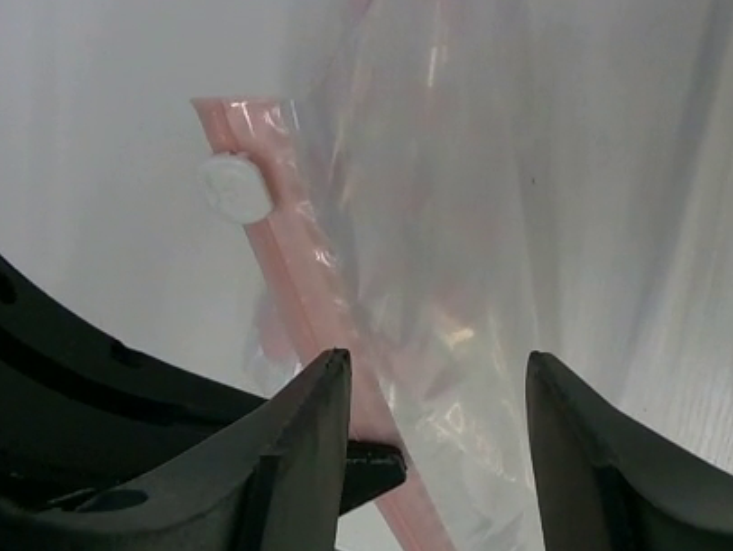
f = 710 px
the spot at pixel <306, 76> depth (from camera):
14 in
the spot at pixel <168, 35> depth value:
15 in
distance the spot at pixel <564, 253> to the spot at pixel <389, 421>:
6 in
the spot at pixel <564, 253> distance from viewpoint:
12 in
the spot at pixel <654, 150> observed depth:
11 in
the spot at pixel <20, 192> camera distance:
18 in
